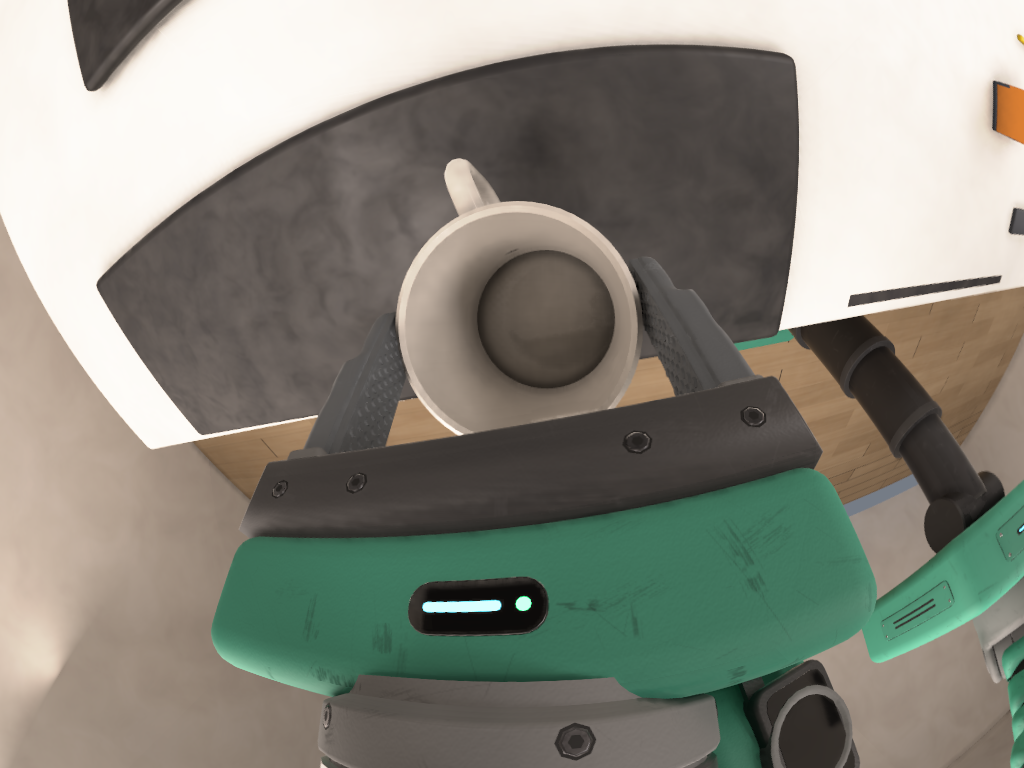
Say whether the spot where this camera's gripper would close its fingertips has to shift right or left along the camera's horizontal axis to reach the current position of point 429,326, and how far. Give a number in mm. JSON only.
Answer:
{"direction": "left", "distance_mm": 36}

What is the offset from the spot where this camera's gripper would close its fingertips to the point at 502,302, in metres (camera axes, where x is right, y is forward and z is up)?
(-0.006, 0.068, 0.015)

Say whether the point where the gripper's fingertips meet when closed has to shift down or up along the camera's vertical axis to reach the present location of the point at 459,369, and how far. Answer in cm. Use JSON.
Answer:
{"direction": "down", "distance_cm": 2.4}

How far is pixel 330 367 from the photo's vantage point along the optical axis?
35.2 cm

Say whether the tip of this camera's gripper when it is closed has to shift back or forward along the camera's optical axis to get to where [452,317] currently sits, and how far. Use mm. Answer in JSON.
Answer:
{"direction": "forward", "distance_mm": 37}

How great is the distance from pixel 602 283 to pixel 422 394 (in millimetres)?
117

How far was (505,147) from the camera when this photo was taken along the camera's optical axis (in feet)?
0.752

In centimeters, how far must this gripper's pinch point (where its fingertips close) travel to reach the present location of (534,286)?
6.7

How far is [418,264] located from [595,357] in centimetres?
11.5

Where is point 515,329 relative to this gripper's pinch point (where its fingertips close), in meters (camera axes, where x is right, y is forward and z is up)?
(0.001, 0.069, 0.000)

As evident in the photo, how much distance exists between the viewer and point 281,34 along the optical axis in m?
0.170

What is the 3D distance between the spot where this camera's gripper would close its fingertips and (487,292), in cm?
7.3

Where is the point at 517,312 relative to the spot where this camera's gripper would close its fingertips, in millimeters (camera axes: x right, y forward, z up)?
(2, 67, 9)

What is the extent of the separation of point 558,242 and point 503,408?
0.269ft

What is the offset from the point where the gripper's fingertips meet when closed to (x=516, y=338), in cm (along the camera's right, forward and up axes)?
(0.2, 7.0, -0.5)

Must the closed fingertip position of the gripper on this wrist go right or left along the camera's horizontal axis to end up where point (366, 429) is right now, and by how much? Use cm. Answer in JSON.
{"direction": "left", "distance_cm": 4.5}

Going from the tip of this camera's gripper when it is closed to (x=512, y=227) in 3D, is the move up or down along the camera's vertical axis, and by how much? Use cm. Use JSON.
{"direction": "up", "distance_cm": 3.2}

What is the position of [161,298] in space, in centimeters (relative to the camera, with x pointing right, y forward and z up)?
(-37.0, 28.8, 9.0)

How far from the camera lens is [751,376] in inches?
3.03

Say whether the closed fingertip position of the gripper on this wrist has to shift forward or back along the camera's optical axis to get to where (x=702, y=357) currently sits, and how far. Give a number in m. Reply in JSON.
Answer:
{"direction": "back", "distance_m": 0.063}
